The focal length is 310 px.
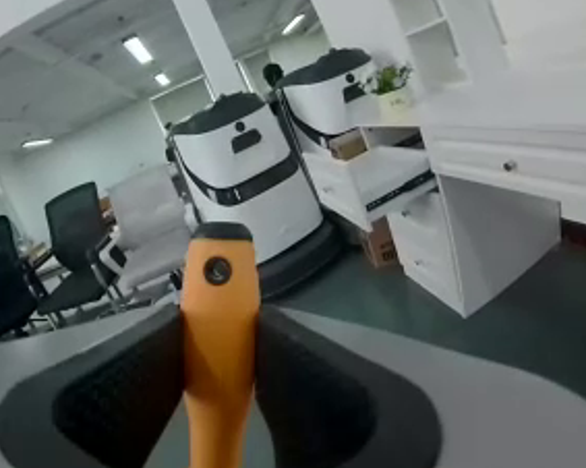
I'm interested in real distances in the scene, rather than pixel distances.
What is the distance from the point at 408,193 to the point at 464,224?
0.246 m

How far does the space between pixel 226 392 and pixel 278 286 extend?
5.172 ft

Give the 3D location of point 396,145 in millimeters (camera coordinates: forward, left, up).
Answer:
(1281, -444, 353)

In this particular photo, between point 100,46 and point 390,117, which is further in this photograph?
point 100,46

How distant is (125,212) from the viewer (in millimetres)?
1815

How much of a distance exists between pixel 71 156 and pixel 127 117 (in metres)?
1.329

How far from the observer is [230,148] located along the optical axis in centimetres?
143.7

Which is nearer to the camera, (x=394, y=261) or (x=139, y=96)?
(x=394, y=261)

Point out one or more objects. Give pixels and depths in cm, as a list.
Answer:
- screwdriver (222, 353): 10.4 cm

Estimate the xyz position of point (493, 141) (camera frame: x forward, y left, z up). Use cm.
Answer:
(65.8, -46.5, 18.6)

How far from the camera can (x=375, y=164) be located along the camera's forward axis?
1.198 metres

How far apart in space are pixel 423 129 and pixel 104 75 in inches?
195.17

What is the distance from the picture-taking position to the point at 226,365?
106mm

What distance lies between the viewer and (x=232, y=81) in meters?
2.058

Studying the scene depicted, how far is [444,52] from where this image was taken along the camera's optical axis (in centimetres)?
120.1

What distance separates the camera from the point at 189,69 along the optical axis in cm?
459.7

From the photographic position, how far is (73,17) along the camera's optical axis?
6.807ft

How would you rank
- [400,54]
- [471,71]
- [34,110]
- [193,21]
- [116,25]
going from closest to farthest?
1. [471,71]
2. [400,54]
3. [193,21]
4. [116,25]
5. [34,110]
